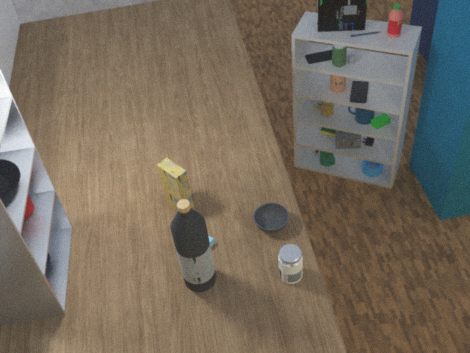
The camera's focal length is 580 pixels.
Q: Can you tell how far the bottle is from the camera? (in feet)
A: I'd say 4.7 feet.
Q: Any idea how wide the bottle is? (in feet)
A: Close to 0.3 feet.
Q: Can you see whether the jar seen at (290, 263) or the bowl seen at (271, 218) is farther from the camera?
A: The bowl lies farther out.
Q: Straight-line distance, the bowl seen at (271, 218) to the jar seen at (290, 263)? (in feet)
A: Around 0.8 feet, point to point.
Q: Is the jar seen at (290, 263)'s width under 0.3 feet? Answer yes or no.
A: yes
